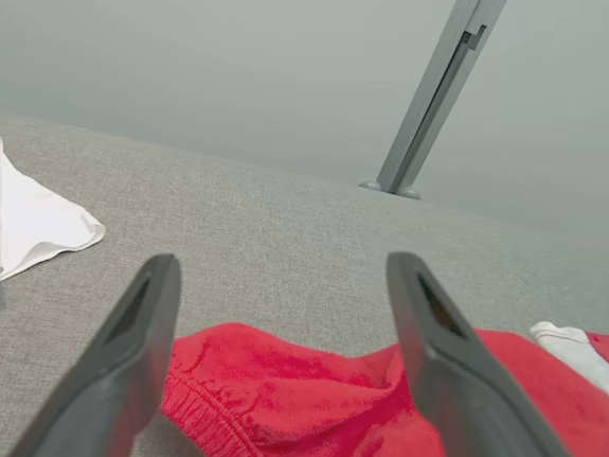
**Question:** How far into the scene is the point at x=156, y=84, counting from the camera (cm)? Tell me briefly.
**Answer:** Looks like 69.2 cm.

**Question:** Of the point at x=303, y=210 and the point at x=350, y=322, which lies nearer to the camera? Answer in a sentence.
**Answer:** The point at x=350, y=322 is the nearer one.

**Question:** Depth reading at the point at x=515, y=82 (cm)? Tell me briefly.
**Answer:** Looks like 75.9 cm.

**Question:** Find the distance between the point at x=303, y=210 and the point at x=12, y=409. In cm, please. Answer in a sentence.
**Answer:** It comes to 25.5 cm.

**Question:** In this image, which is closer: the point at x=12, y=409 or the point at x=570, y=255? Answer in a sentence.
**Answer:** Pretty sure it's the point at x=12, y=409.

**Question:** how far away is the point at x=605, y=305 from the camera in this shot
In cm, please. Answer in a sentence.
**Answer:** The point at x=605, y=305 sits about 44.5 cm away.

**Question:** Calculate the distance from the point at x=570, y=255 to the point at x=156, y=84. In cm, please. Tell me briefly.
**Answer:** Around 53.7 cm, point to point.

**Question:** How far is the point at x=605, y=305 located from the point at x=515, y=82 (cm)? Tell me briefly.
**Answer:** About 42.3 cm apart.

